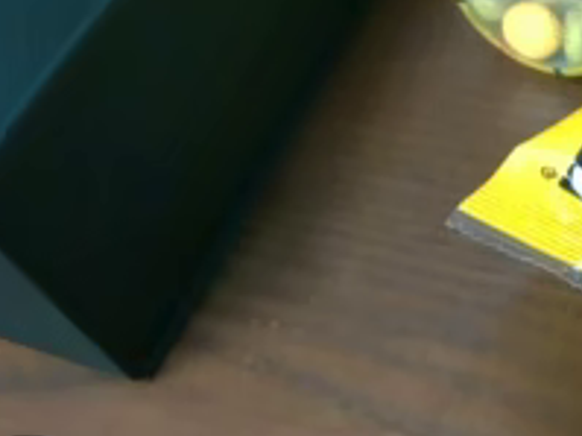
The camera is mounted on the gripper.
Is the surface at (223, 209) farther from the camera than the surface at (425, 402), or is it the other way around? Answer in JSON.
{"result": "surface at (223, 209)"}
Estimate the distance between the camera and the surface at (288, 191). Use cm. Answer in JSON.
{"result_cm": 26.6}
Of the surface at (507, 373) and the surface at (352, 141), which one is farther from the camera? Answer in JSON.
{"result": "surface at (352, 141)"}
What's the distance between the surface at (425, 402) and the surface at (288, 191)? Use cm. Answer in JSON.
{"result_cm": 7.4}
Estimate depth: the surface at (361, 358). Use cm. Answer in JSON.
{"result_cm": 23.2}
